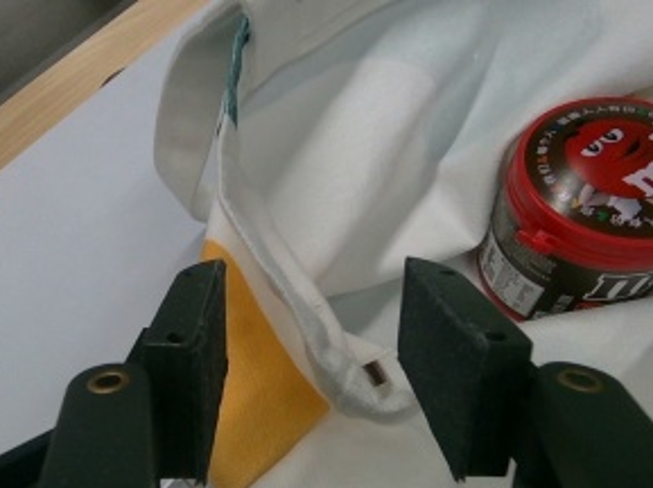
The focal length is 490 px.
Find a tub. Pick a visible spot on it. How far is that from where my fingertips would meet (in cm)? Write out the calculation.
Where the fingertips would meet: pixel (309, 299), depth ~ 11.2 cm
Tub: pixel (604, 213), depth ~ 15.2 cm
Forward = object depth - fingertip depth = 15.2 - 11.2 = 4.0 cm
Right of the fingertips ~ 9.6 cm
Down from the fingertips ~ -2.4 cm
Total distance = sqrt(forward**2 + right**2 + down**2) = sqrt(4.0**2 + 9.6**2 + (-2.4)**2) = 10.7 cm
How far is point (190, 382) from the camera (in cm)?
7.4
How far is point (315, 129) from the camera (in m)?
0.194
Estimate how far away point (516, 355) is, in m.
0.070
